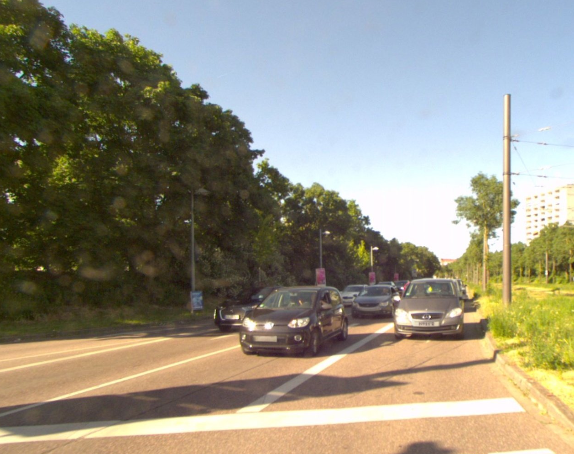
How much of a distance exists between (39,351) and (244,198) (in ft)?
41.7

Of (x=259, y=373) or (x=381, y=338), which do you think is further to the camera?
(x=381, y=338)

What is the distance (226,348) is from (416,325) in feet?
16.1

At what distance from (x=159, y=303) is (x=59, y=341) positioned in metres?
8.11

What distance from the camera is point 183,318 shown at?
19.8m

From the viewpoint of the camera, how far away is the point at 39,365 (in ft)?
31.7

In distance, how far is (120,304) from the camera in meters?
20.3

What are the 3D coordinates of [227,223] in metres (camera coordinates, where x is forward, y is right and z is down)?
(24.53, -3.09, -0.11)

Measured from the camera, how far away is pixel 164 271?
25.5 metres

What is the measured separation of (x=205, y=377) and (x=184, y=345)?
4546 millimetres

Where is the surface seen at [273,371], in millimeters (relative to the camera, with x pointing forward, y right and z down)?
(7624, -212, 2705)

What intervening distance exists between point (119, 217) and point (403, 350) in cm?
1461

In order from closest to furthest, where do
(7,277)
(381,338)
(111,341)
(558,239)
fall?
(381,338)
(111,341)
(7,277)
(558,239)

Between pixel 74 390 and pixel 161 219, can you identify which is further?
pixel 161 219

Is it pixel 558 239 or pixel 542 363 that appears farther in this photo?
pixel 558 239

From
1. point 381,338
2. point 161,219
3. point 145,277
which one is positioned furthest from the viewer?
point 145,277

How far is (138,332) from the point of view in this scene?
1581cm

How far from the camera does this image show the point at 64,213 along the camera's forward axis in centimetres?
1710

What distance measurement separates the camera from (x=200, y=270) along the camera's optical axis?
90.3 feet

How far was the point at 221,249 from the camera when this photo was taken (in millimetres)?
29633

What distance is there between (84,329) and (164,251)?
668 centimetres

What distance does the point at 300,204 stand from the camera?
40.7 meters

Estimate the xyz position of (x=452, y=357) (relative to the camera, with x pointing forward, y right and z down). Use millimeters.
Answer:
(7746, 3374, 2620)
